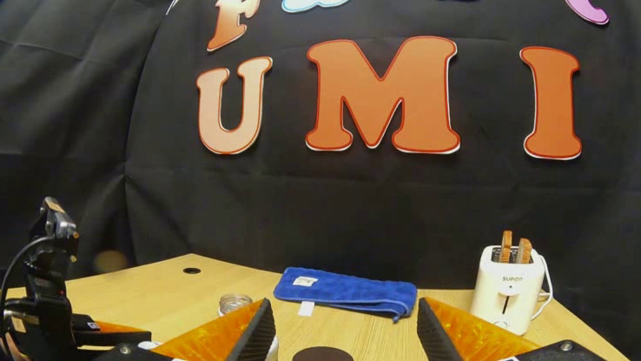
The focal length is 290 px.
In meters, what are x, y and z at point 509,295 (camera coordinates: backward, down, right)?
(-0.333, 0.208, 0.295)

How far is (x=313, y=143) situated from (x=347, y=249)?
11.97 inches

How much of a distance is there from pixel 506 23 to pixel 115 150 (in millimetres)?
1400

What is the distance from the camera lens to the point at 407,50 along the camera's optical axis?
22.89 inches

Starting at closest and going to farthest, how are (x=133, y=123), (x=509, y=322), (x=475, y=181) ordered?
(x=509, y=322) → (x=475, y=181) → (x=133, y=123)

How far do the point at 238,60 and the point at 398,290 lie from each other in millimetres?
861

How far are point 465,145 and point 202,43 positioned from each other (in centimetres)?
97.5

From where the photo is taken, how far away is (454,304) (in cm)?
50.6

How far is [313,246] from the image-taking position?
0.70m

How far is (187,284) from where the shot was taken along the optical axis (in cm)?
61.3

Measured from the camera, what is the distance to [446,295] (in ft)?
1.83

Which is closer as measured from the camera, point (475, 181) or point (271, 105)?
point (475, 181)

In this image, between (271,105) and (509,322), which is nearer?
(509,322)

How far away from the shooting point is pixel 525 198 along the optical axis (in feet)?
1.61

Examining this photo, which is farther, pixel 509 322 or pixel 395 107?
pixel 395 107

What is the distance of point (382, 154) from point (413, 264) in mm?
303

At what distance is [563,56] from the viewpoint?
415 millimetres

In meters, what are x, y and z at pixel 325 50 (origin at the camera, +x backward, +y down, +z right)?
(-0.666, -0.387, 0.007)

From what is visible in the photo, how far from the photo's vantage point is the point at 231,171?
794mm

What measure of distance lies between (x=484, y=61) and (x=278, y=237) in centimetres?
73.0

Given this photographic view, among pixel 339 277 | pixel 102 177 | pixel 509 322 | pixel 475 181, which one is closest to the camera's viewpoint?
pixel 509 322

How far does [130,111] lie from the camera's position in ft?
3.14

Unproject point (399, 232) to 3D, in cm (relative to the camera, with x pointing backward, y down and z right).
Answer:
(-61.3, 13.6, 18.1)
